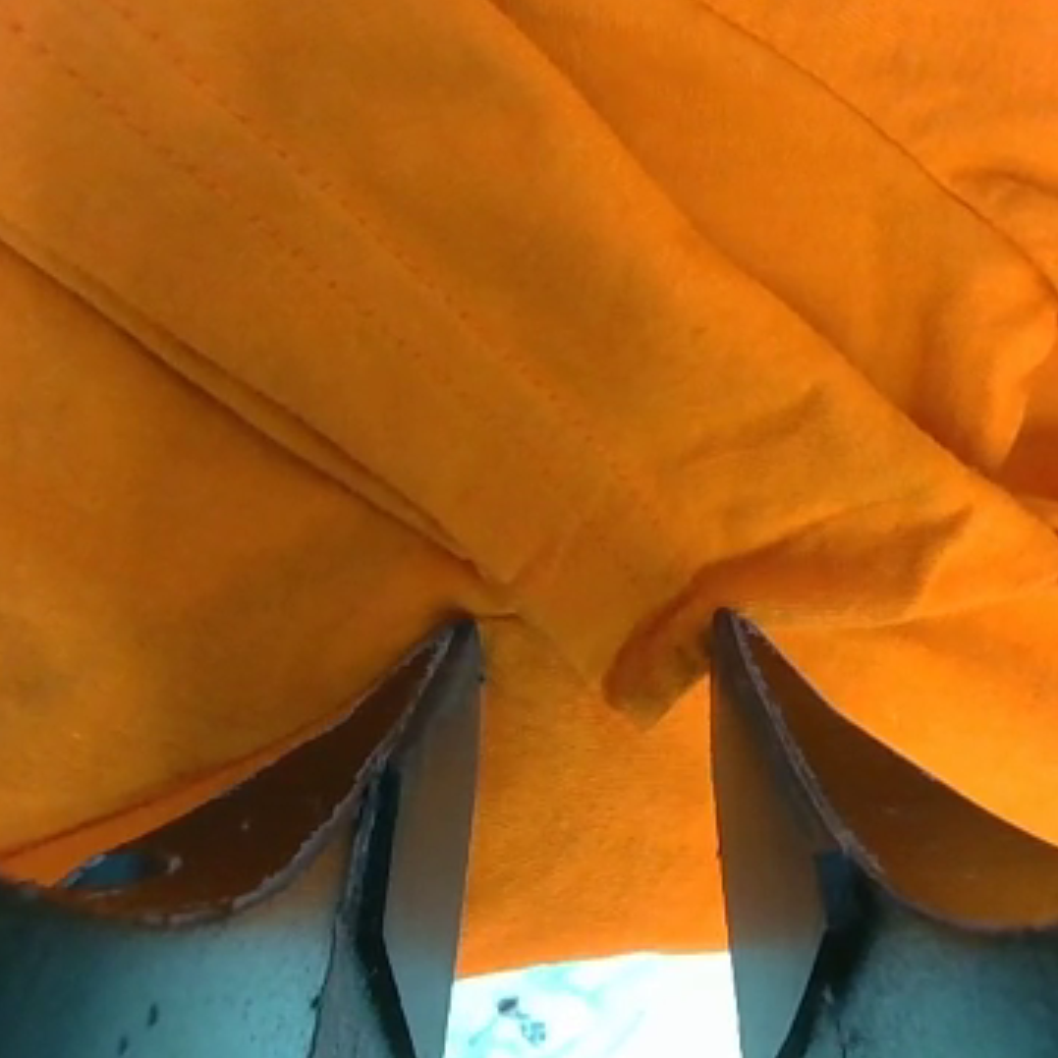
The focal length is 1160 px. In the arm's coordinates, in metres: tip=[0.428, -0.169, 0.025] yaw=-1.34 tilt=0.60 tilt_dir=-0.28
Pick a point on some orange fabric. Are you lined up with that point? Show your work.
Orange fabric: pixel (243, 237)
Spot straight below the gripper: (590, 650)
Error right in the image ≈ -0.036 m
Error up in the image ≈ 0.055 m
Image right, in the arm's axes = (cos(yaw), sin(yaw)) = (cos(-1.34), sin(-1.34)) = (0.229, -0.973)
Image up, in the arm's axes = (-sin(yaw), cos(yaw)) = (0.973, 0.229)
Move = error right · image right + error up · image up = -0.036 · (0.229, -0.973) + 0.055 · (0.973, 0.229) = (0.045, 0.048) m
Target = tip + move = (0.428, -0.169) + (0.045, 0.048) = (0.473, -0.121) m
Distance to move = √(0.045² + 0.048²) = 0.066 m
Lined up (within 0.02 m)? 0.066 ≥ 0.02, so no
